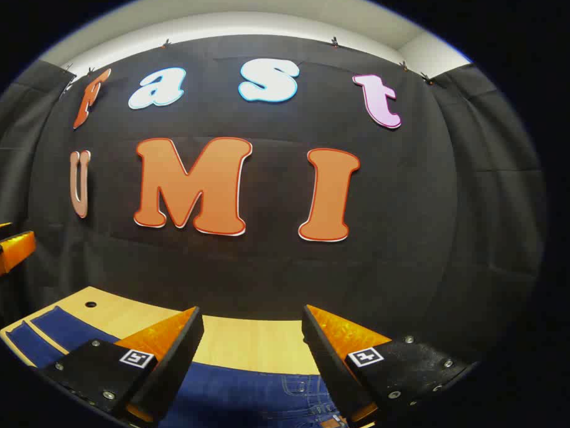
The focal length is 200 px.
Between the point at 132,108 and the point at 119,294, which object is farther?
the point at 119,294

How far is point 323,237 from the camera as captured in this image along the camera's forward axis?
1.969 ft

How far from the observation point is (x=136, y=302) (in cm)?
56.2

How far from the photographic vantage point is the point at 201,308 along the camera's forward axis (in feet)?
1.994

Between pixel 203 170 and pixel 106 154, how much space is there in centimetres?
39.1

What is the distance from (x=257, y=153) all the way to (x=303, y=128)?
0.165m

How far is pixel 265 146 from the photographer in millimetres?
524

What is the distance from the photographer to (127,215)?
488mm

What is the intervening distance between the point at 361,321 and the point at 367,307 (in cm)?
8.3

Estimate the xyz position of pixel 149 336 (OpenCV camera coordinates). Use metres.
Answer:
(-0.073, 0.080, 0.072)

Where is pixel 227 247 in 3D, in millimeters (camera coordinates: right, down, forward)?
(-168, 113, 559)

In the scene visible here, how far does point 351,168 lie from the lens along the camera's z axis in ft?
1.882

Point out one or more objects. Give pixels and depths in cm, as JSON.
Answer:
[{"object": "light wooden table", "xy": [247, 342], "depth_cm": 49.1}, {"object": "black cloth wall", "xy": [247, 266], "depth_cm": 58.5}]

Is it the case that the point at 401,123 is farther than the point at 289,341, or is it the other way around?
the point at 401,123

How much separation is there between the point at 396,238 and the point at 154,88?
3.434ft

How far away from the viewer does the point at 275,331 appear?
57.5 cm

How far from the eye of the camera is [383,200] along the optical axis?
0.615 metres

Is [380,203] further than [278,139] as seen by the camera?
Yes
